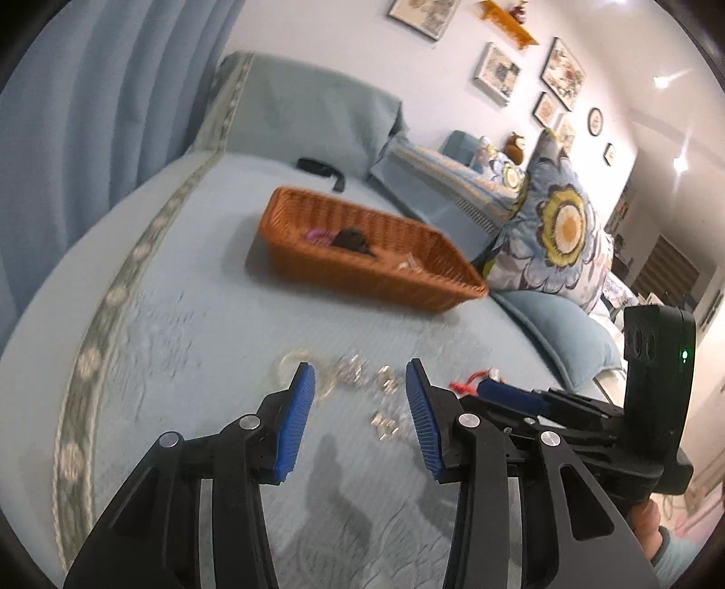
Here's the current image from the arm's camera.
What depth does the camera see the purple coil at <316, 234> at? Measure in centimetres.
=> ~37.8 centimetres
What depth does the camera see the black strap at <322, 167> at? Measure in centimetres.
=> ~92.5 centimetres
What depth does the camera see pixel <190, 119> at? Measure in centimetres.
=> ~75.7 centimetres
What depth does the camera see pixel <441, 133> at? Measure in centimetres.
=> ~128.1 centimetres
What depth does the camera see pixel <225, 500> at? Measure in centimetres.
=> ~4.5 centimetres
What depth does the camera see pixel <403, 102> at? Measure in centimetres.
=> ~112.4 centimetres
